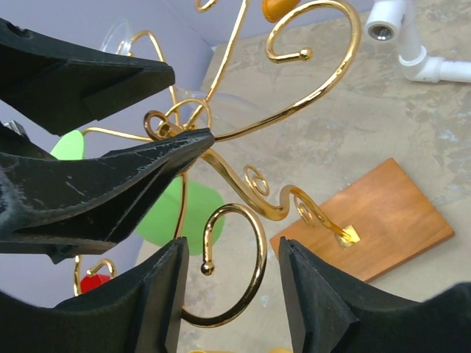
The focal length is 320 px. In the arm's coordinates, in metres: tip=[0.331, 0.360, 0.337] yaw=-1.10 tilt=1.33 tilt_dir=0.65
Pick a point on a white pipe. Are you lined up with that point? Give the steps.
White pipe: at (390, 25)
Going straight down, the gripper lands at: (400, 322)
Gap right in the image ≈ 0.098 m, ignoring height (the point only appears left of the landing spot because of the viewpoint)
Gap up in the image ≈ 0.270 m
Image right, in the arm's axes = (cos(yaw), sin(yaw)) = (cos(-1.10), sin(-1.10)) = (0.454, -0.891)
Image up, in the arm's axes = (-sin(yaw), cos(yaw)) = (0.891, 0.454)
Move = gap right × image right + gap up × image up = 0.098 × (0.454, -0.891) + 0.270 × (0.891, 0.454) = (0.285, 0.035) m
Goal = tip + move = (0.331, 0.360) + (0.285, 0.035) = (0.616, 0.395) m
Length of the move = √(0.285² + 0.035²) = 0.287 m
Lined up (within 0.02 m)? 0.287 ≥ 0.02, so no
